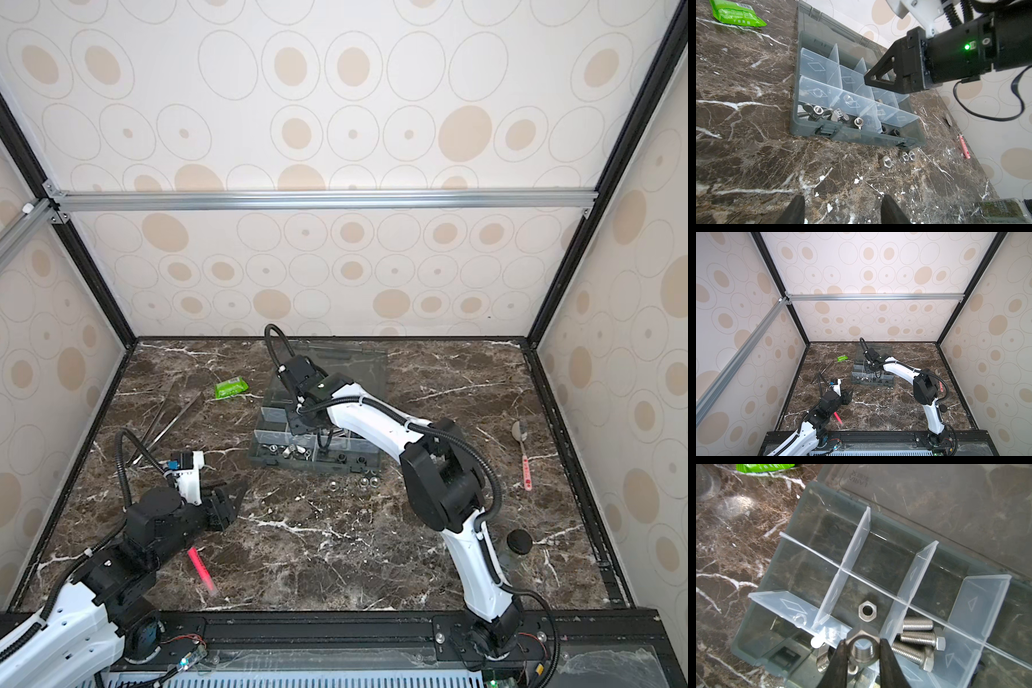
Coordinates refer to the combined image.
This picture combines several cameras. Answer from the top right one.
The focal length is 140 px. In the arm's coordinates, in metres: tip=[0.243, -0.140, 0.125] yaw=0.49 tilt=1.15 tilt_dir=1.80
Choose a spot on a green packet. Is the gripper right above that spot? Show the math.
Green packet: pixel (736, 12)
Going straight down, the gripper lands at: (792, 217)
Offset right in the picture ≈ -0.163 m
Offset up in the picture ≈ 0.289 m
Picture right, in the arm's axes = (cos(yaw), sin(yaw)) = (cos(0.49), sin(0.49)) = (0.882, 0.471)
Picture up, in the arm's axes = (-sin(yaw), cos(yaw)) = (-0.471, 0.882)
Move = offset right × picture right + offset up × picture up = -0.163 × (0.882, 0.471) + 0.289 × (-0.471, 0.882) = (-0.280, 0.178) m
Target = tip + move = (0.243, -0.140) + (-0.280, 0.178) = (-0.037, 0.038) m
Distance to move = √((-0.280)² + 0.178²) = 0.332 m
Lined up (within 0.02 m)? 0.332 ≥ 0.02, so no
